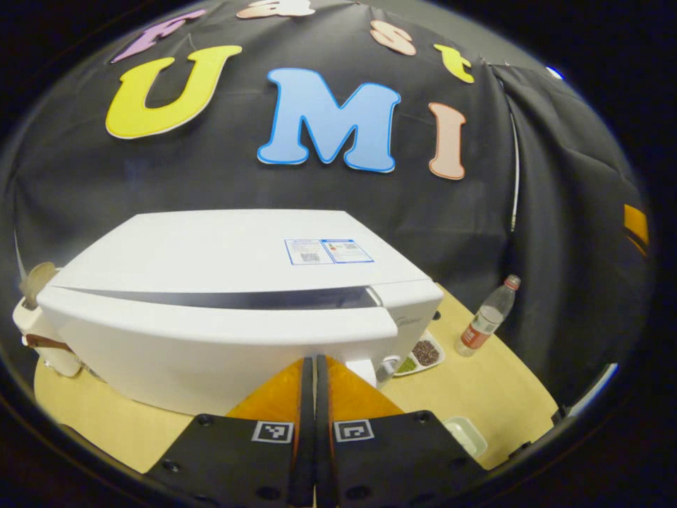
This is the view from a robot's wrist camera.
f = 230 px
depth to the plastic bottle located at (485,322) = 36.4 cm
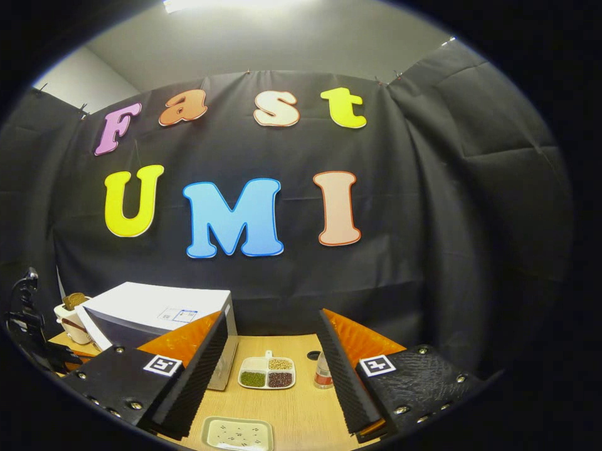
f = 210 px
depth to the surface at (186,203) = 59.9 cm
